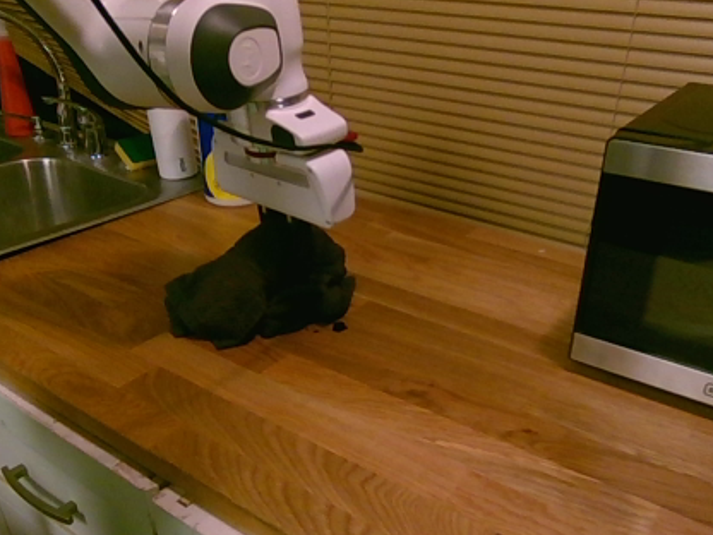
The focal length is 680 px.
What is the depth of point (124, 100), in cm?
62.5
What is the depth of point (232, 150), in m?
0.760
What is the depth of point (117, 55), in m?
0.588
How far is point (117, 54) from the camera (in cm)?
58.7
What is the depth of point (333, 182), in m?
0.675
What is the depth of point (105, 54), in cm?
59.1
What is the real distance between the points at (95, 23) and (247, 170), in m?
0.214
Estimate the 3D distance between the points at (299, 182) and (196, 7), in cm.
19.4
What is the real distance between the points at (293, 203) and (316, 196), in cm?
4.1
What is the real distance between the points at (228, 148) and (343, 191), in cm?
16.1
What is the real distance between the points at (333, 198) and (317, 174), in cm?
3.0
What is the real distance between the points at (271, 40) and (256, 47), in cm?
2.2
